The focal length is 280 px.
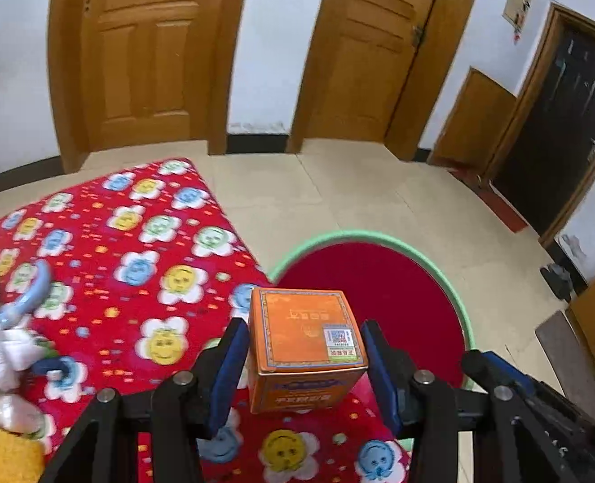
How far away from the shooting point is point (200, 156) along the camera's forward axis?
1404 millimetres

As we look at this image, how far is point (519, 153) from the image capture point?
69.83 inches

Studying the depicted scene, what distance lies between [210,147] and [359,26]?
116.9 cm

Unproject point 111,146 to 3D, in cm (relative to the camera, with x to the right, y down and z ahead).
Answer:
(-112.6, -58.4, 132.4)

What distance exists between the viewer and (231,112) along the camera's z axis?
1293mm

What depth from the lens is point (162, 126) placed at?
4.513 ft

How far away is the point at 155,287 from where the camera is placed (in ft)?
0.64

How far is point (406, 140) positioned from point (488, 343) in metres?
1.51

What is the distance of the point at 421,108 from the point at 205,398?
2.06 meters

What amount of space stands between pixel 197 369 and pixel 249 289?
134 mm

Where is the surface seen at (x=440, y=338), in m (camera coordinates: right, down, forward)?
(0.176, 0.119, 0.292)

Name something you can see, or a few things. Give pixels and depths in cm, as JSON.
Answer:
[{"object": "bin", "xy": [358, 237], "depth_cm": 32.1}, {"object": "red flowered cloth", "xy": [131, 249], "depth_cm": 21.7}, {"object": "orange cardboard box", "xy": [306, 339], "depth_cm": 10.4}]

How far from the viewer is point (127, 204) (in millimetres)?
257

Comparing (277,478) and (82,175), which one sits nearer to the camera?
(277,478)

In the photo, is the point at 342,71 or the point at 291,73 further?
the point at 342,71

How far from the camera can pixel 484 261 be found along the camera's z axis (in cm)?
124.4

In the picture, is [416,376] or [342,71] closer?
[416,376]

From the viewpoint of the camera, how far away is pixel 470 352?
0.487ft
